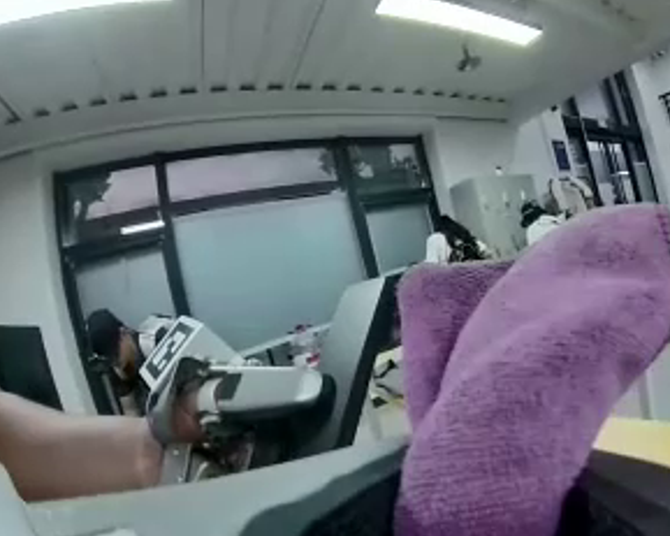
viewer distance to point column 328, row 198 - 3424 mm.
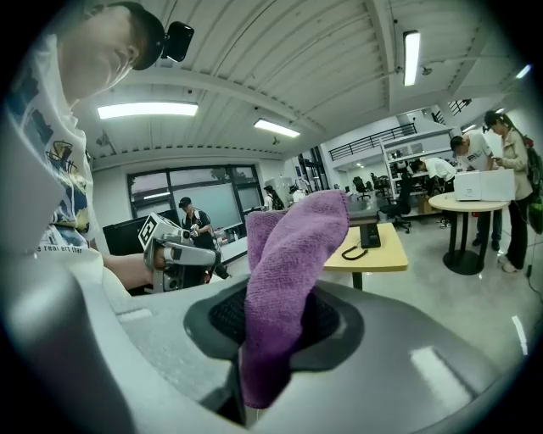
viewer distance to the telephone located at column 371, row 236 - 658 mm.
